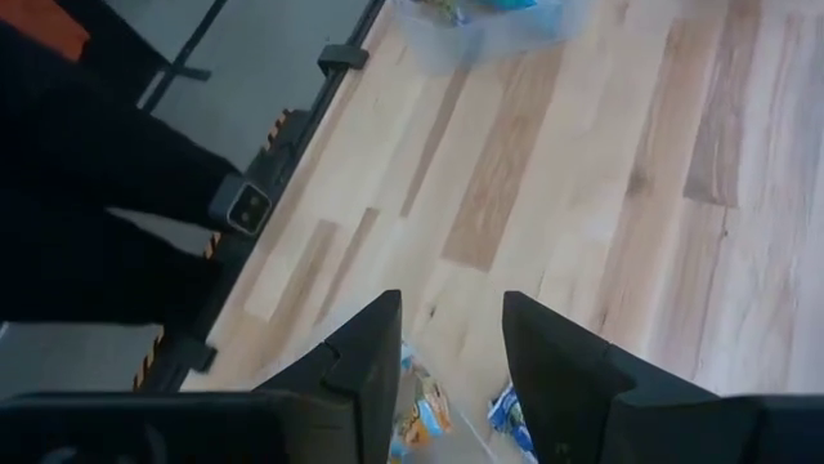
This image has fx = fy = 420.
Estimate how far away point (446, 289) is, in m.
0.366
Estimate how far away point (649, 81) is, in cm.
39.6
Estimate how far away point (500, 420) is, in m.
0.302
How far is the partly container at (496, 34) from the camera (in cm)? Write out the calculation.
Actual span ≈ 17.3 cm
Edge pixels: (406, 36), (571, 36)
Span in pixels = 571 - 406 = 165 px
Distance from the camera = focal length × actual span / span in pixels = 420 × 17.3 / 165 = 44.0 cm
